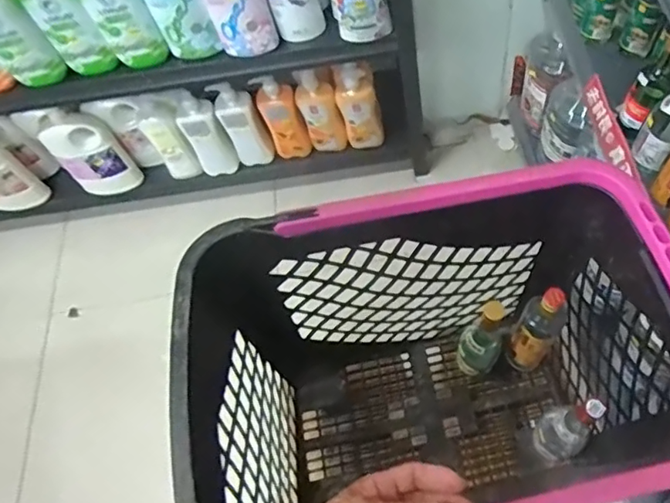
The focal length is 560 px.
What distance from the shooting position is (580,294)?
2.629 feet

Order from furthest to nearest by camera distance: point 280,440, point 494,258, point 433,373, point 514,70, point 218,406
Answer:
1. point 514,70
2. point 433,373
3. point 280,440
4. point 494,258
5. point 218,406

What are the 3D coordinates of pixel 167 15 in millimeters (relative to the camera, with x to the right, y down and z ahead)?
(-307, -449, 1092)

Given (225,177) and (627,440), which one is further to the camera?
(225,177)

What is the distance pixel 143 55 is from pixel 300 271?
67.2cm

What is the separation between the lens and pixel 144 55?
1165mm

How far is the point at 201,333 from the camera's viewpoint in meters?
0.654

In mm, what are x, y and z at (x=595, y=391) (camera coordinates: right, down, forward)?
(401, 215, 812)

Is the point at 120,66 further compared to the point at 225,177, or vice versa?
the point at 225,177

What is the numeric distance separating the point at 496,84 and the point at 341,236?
940mm

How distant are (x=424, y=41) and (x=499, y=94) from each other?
1.002 feet

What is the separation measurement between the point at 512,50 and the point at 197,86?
2.491 ft

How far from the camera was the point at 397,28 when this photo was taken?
110.6 centimetres

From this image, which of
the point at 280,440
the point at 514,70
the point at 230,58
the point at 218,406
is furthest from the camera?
the point at 514,70

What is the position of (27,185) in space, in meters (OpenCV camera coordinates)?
(-0.750, -0.169, 1.521)

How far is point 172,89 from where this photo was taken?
1.289m

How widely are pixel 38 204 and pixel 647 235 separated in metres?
1.517

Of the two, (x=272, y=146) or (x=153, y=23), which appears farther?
(x=272, y=146)

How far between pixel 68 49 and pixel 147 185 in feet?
1.611

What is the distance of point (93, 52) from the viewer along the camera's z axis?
3.886ft

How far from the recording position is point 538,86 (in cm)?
122.6

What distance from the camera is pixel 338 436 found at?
99.2 centimetres

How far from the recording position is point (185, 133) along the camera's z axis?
140.0cm
